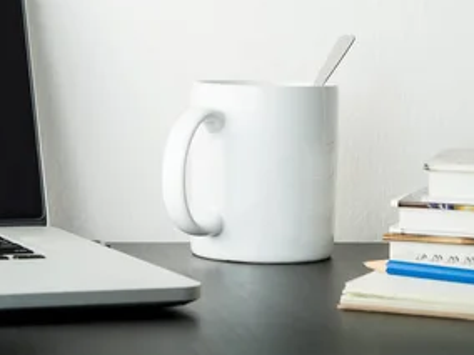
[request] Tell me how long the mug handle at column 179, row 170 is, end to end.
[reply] The estimated length of the mug handle at column 179, row 170 is 71mm.
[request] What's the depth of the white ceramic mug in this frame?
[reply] The z-distance from the camera to the white ceramic mug is 1186mm.
